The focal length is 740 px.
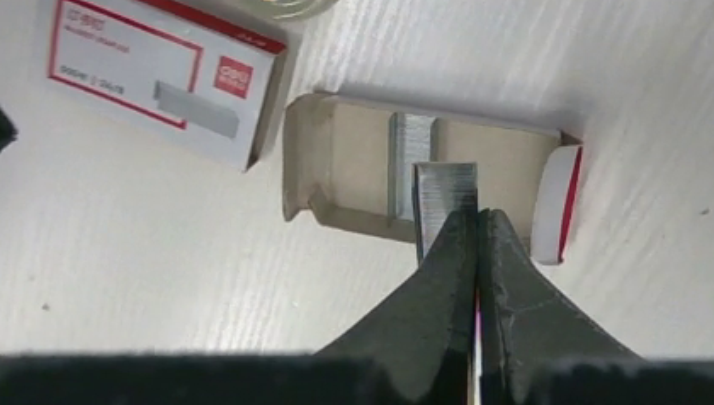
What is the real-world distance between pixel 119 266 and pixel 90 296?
2.0 centimetres

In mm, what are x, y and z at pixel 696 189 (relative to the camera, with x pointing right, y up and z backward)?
(95, 3, -194)

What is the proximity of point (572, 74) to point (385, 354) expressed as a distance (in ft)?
0.442

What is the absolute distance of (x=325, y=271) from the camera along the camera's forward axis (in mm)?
245

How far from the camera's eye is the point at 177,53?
0.211 meters

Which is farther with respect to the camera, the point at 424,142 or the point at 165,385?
the point at 424,142

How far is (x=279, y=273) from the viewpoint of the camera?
251mm

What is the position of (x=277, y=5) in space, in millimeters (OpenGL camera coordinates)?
(-21, 54, -205)

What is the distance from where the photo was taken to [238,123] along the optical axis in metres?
0.216

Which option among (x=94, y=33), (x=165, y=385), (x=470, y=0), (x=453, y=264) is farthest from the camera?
(x=94, y=33)

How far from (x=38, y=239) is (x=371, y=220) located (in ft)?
0.405

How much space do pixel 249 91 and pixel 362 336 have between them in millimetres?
135

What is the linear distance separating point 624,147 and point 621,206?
0.061 ft

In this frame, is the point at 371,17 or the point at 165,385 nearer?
the point at 165,385

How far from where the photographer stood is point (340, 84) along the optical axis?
0.214m

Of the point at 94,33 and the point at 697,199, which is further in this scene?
the point at 94,33

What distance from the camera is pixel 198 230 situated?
254 millimetres

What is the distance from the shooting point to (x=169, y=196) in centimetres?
25.1

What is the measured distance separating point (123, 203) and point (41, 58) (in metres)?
0.055

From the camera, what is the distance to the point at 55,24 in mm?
218

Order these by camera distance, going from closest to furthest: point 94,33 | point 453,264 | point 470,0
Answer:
1. point 453,264
2. point 470,0
3. point 94,33

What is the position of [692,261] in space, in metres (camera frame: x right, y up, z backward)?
(0.098, -0.018, -0.203)

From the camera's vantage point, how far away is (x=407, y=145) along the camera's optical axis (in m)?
0.212
